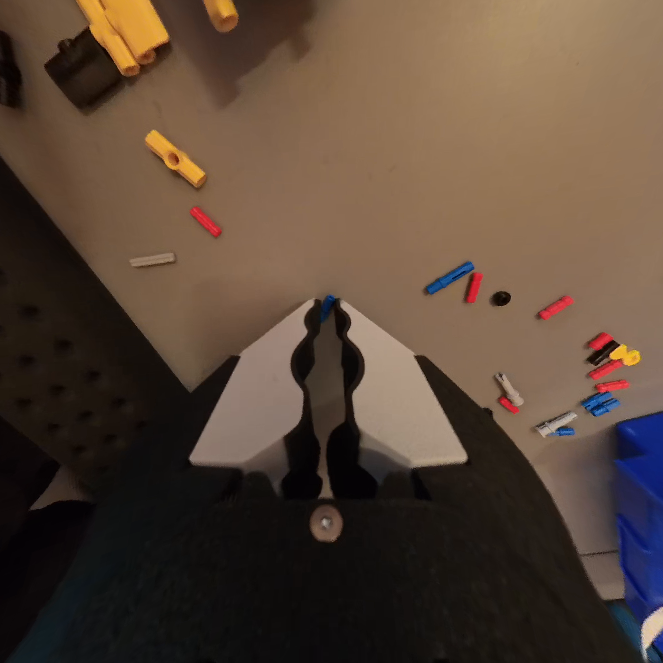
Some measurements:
Is the surface at (x=509, y=522) at a shallower depth than the surface at (x=51, y=253)? -> Yes
Is the surface at (x=445, y=51) at a shallower depth than the surface at (x=154, y=482)? -> No
Is the surface at (x=356, y=386) at a shallower depth than the surface at (x=541, y=139)? -> Yes
Is the surface at (x=141, y=412) more distant from the camera than 4 in? -> Yes
Estimate, in the real 3D scene, the distance from the surface at (x=356, y=386) to the surface at (x=141, y=412). -> 6.2 in
Q: distance between the surface at (x=541, y=139) and the surface at (x=51, y=253)? -> 9.0 in
